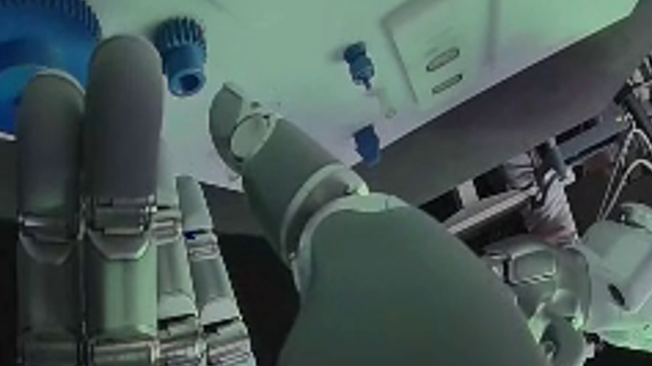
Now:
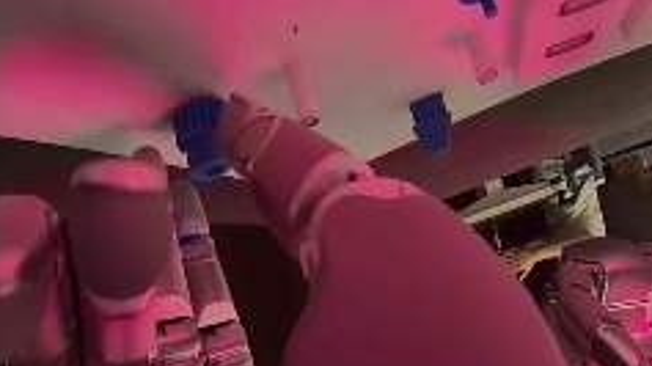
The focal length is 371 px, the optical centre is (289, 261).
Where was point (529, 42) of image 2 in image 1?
[416, 88]
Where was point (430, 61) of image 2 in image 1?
[357, 109]
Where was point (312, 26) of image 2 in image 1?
[284, 102]
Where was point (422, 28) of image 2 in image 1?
[346, 94]
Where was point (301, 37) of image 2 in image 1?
[279, 108]
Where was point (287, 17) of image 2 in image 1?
[271, 100]
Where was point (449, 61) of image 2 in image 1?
[370, 107]
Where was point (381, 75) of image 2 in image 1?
[327, 121]
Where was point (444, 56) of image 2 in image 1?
[365, 105]
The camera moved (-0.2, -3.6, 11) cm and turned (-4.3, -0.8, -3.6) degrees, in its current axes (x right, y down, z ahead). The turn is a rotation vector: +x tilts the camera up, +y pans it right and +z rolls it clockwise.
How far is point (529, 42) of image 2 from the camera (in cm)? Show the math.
In image 1: (416, 88)
Lens distortion: too large to triangulate
Estimated depth ~ 13.2 cm
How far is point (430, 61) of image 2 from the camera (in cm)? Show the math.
In image 1: (357, 109)
Lens distortion: too large to triangulate
Estimated depth ~ 14.9 cm
